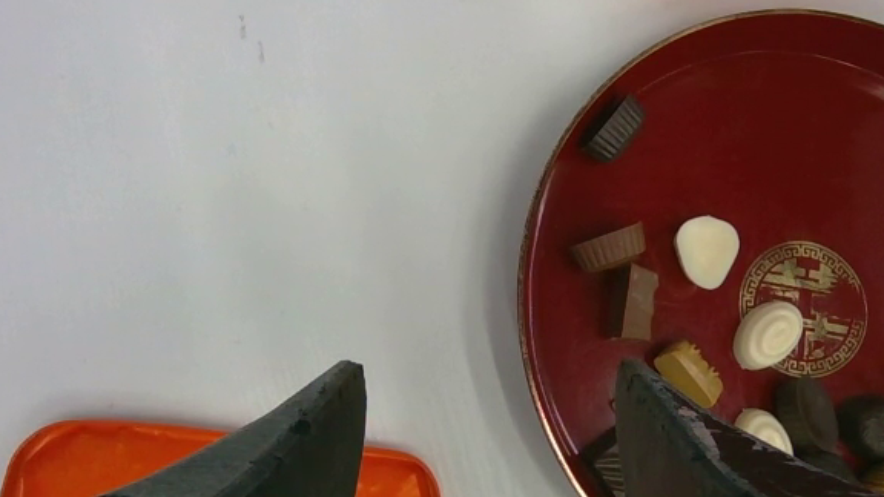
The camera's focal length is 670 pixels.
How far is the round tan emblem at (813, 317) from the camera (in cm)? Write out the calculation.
Actual size ≈ 6.9 cm
Edges: (770, 249), (844, 365)
Size in the image = √((844 − 770)² + (365 − 249)²) = 138 px
Depth = focal length × actual size / size in the image = 670 × 6.9 / 138 = 33.5 cm
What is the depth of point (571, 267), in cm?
32.2
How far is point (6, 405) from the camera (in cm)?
29.0
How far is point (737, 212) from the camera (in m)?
0.340
